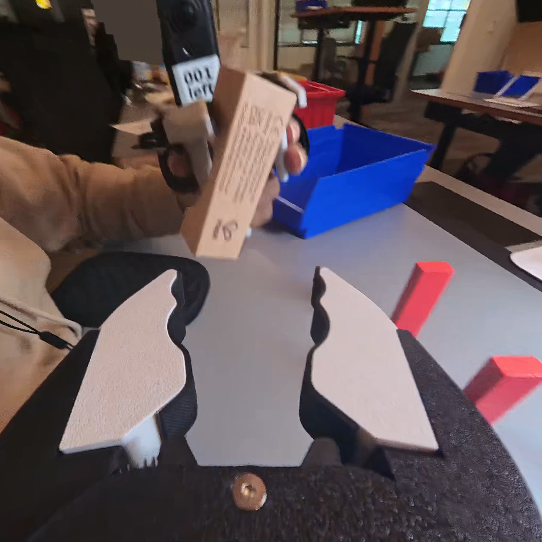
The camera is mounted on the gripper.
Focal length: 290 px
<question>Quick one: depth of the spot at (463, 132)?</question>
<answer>417.9 centimetres.</answer>
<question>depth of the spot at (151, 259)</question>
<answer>38.1 centimetres.</answer>
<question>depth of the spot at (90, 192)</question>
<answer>35.7 centimetres.</answer>
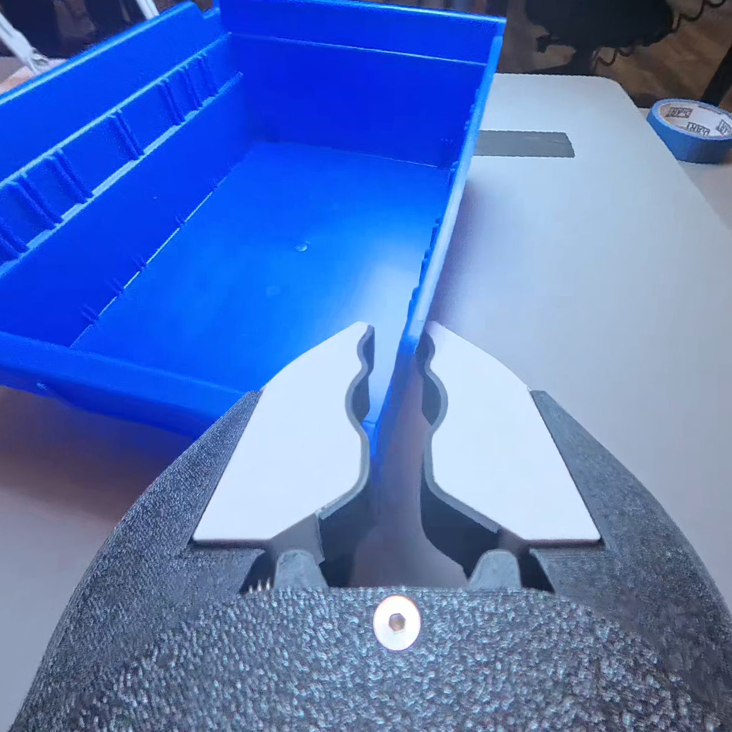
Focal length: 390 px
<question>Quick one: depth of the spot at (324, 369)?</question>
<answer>10.5 centimetres.</answer>
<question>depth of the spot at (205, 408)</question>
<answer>14.0 centimetres.</answer>
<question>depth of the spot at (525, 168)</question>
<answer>32.5 centimetres.</answer>
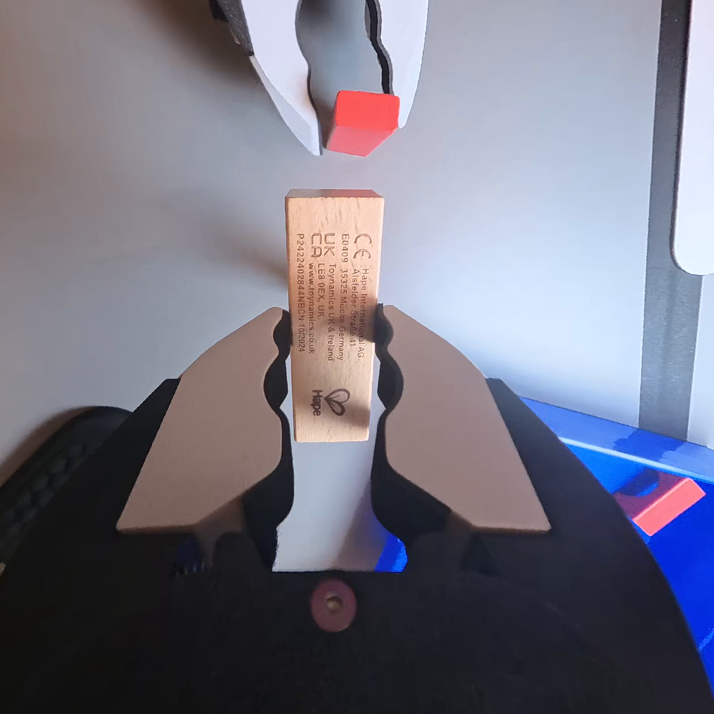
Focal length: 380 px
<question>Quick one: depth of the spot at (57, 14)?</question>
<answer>20.8 centimetres.</answer>
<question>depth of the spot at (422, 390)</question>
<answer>9.2 centimetres.</answer>
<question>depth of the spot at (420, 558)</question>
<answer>6.0 centimetres.</answer>
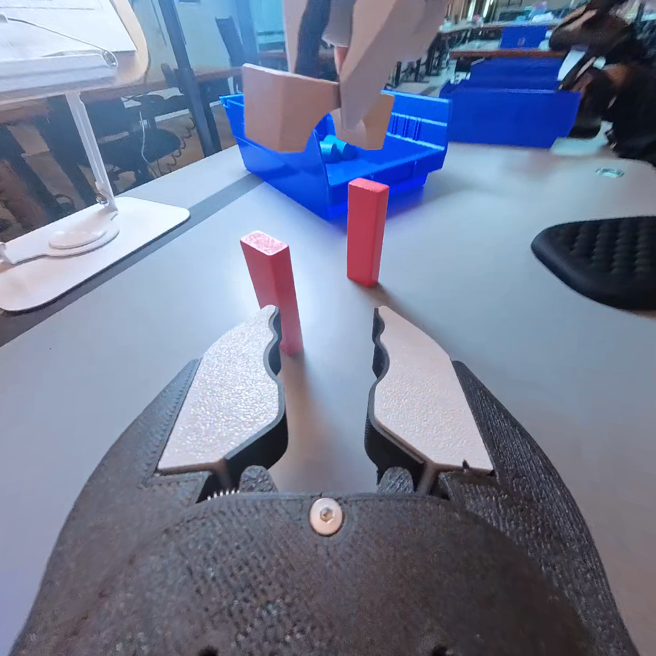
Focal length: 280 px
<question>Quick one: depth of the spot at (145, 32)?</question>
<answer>360.1 centimetres.</answer>
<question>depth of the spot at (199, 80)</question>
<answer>154.2 centimetres.</answer>
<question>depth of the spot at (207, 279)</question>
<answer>28.6 centimetres.</answer>
